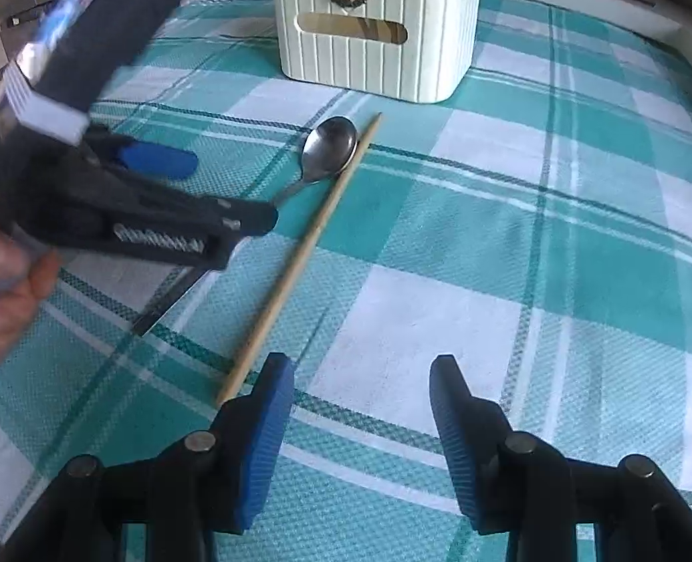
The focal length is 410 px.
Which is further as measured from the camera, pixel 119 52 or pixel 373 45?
pixel 373 45

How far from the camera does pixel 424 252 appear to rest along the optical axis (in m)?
0.21

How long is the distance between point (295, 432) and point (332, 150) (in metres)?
0.17

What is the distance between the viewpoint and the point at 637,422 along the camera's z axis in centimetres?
14.6

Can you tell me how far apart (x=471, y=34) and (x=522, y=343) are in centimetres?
28.5

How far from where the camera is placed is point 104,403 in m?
0.16

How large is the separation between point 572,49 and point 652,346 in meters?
0.43

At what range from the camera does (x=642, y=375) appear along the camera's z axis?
159mm

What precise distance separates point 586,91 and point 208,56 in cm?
40.7

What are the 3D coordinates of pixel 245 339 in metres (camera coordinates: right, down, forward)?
(-0.046, 0.027, 0.184)

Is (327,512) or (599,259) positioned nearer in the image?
(327,512)

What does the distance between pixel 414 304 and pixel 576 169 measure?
171 millimetres

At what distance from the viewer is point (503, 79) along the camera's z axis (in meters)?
0.34

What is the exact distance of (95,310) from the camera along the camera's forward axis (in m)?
0.19

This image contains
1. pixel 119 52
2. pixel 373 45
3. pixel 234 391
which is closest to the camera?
pixel 119 52

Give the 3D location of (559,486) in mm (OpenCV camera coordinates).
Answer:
(40, 40, 63)

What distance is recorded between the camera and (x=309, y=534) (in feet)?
0.43

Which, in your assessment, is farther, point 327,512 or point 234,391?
point 234,391

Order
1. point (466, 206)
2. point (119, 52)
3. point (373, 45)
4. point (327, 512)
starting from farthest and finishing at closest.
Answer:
point (373, 45), point (466, 206), point (327, 512), point (119, 52)

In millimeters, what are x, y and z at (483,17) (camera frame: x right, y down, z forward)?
(191, -366, 464)

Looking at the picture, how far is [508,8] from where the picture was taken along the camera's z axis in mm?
498

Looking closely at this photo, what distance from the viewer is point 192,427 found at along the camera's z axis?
0.16 metres

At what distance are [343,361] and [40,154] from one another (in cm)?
14.4
